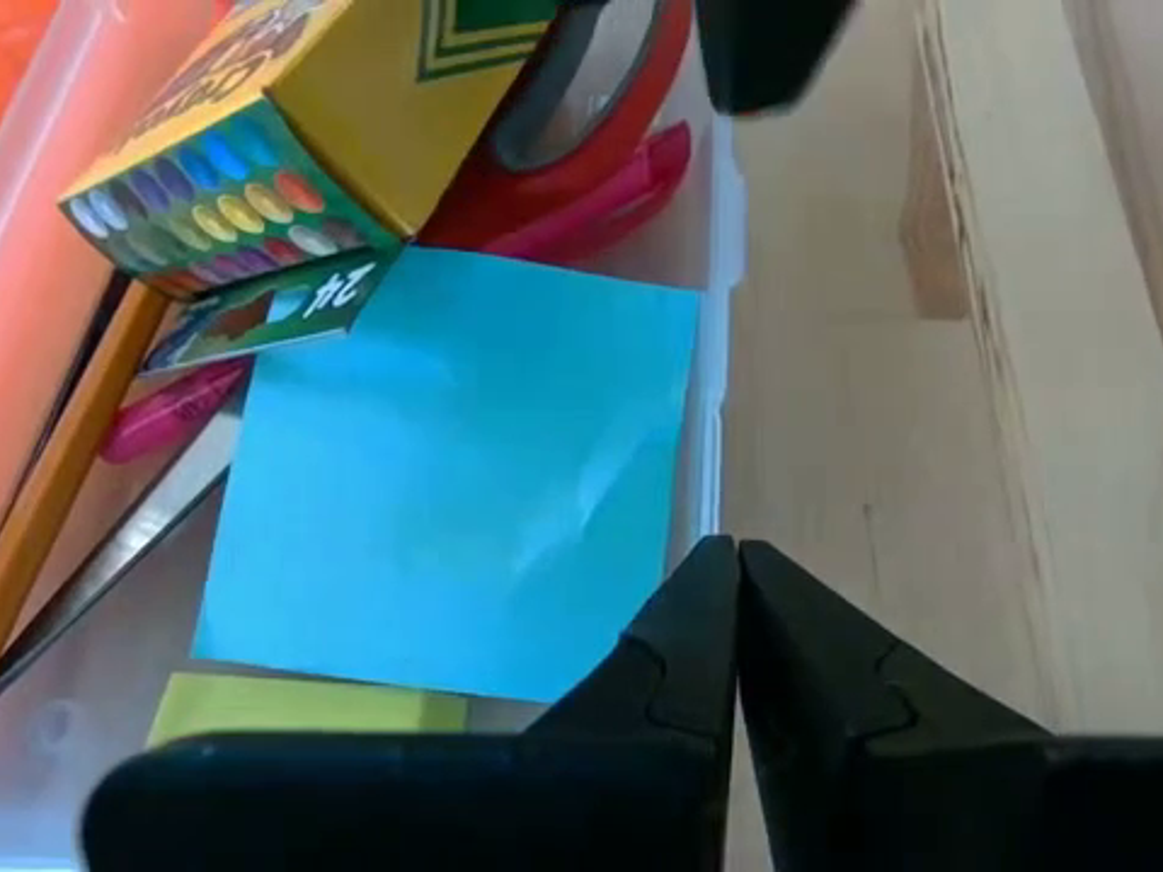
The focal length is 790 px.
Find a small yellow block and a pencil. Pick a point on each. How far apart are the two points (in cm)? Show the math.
Small yellow block: at (294, 710), depth ~ 12.9 cm
Pencil: at (44, 495), depth ~ 12.5 cm
Difference across the image ~ 5.3 cm
Depth difference = 12.9 - 12.5 = 0.4 cm
Total distance = sqrt(difference across the image**2 + depth difference**2) = sqrt(5.3**2 + 0.4**2) = 5.3 cm
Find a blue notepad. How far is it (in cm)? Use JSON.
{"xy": [466, 485], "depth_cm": 13.0}
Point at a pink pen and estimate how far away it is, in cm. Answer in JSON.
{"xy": [587, 216], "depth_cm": 15.5}
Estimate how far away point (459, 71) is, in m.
0.121
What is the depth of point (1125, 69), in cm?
21.4
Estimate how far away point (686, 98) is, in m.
0.201
